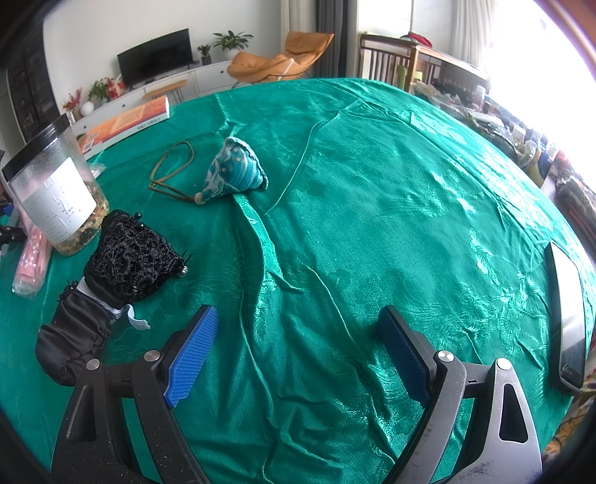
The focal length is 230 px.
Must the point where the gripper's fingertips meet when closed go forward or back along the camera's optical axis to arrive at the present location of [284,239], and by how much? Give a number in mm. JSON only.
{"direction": "forward", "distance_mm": 20}

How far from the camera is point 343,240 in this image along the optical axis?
149mm

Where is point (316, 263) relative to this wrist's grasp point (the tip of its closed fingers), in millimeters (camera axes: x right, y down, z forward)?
(12, -27, 8)

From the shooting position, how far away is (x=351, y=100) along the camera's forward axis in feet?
1.098

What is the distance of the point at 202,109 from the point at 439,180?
388 millimetres

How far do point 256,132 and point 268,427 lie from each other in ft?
0.921

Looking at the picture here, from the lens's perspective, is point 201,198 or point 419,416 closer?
point 419,416

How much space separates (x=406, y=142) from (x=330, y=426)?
0.291 meters

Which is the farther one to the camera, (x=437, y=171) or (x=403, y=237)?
(x=437, y=171)

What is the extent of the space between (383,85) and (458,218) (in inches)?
19.13

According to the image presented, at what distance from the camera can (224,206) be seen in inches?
6.68

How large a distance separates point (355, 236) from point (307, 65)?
2.021 metres

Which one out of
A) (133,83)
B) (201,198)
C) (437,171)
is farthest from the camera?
(133,83)

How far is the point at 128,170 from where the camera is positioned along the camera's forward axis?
224 mm

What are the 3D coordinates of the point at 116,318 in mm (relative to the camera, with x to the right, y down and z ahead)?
(-106, 42, 101)

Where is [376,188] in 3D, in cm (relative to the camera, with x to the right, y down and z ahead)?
(6.9, -5.0, 18.2)

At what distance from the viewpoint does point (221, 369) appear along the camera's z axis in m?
0.100

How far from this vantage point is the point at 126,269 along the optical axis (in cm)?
10.3

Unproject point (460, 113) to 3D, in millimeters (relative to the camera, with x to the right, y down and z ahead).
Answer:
(531, -430, 499)

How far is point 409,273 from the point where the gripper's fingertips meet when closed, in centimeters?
7.5

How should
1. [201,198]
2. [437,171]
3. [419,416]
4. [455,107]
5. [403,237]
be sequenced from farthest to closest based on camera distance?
1. [455,107]
2. [437,171]
3. [201,198]
4. [403,237]
5. [419,416]

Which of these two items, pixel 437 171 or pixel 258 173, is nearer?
pixel 258 173

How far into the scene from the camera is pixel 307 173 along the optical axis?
193 mm

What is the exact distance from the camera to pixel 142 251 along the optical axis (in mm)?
111

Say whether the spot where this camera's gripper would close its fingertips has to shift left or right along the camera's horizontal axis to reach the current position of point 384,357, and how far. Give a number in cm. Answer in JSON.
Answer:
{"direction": "right", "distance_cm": 4.4}

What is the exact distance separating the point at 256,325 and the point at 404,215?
13.3 cm

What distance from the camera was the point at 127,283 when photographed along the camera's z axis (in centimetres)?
10.3
